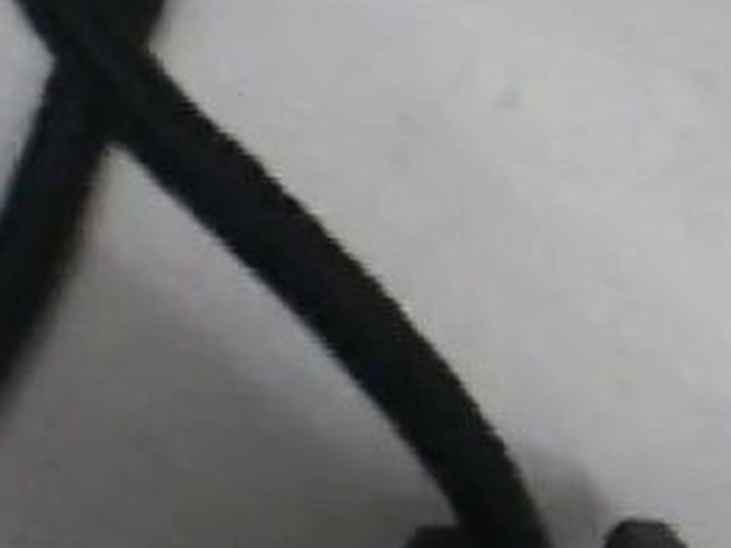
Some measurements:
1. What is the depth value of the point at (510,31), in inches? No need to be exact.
~5 in
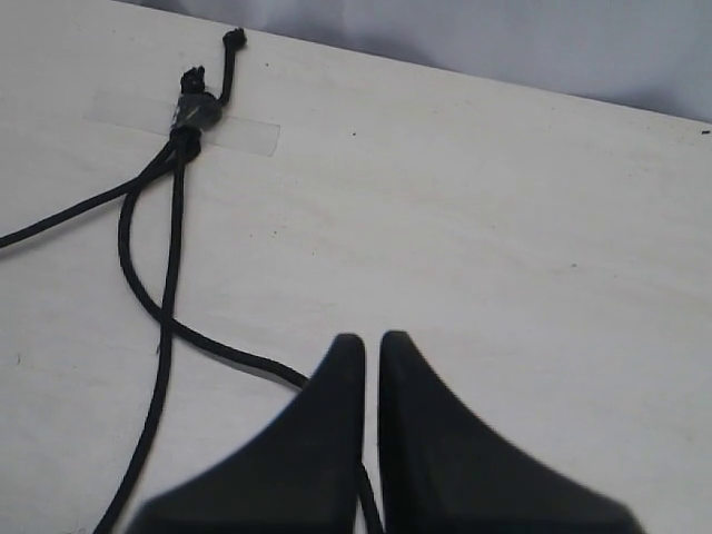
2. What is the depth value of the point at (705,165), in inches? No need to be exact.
~17 in
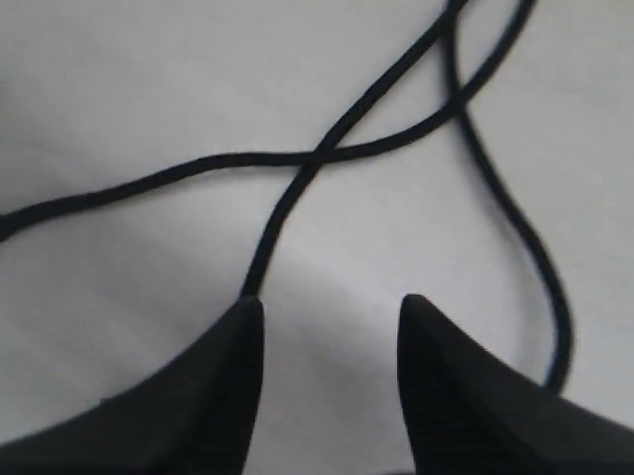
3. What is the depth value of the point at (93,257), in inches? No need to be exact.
~8 in
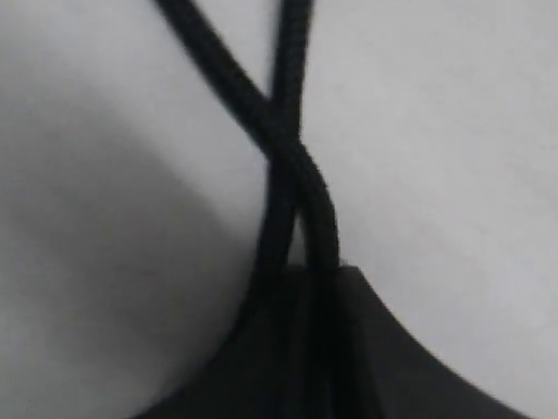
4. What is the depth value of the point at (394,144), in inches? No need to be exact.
~5 in
